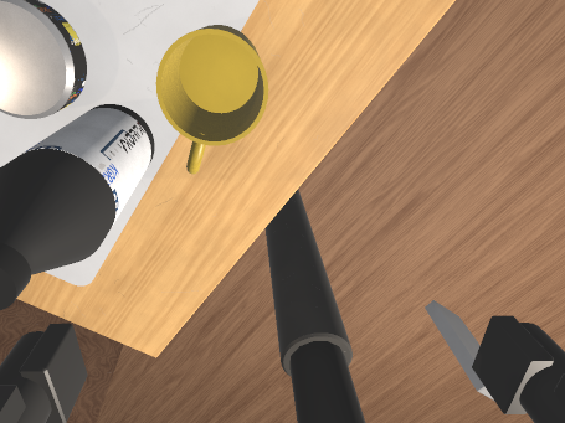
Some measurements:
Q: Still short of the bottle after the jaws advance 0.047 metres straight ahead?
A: Yes.
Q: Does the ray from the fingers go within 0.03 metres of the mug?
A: No.
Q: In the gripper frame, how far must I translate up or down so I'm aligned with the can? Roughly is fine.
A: 0.06 metres up.
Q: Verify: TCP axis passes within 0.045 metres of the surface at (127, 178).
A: No.
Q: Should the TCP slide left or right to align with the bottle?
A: Left.
